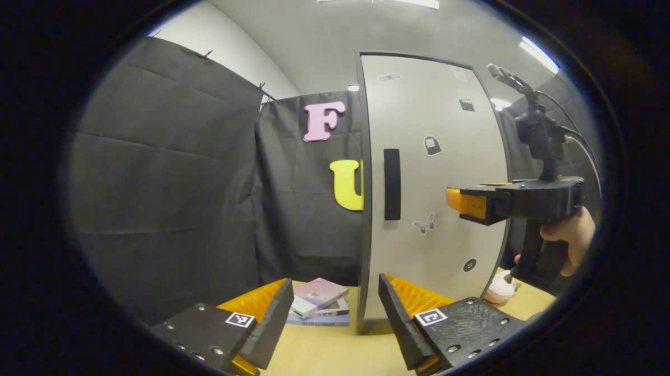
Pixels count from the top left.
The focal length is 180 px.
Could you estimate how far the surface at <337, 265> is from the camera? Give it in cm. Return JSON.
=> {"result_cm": 92.3}
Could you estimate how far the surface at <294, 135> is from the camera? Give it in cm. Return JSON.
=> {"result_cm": 113.8}
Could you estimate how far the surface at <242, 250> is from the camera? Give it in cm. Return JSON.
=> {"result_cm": 88.3}
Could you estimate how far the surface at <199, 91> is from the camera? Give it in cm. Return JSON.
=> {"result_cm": 63.1}
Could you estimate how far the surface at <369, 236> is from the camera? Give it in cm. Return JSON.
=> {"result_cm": 35.2}
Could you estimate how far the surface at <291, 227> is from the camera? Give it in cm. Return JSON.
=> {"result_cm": 99.6}
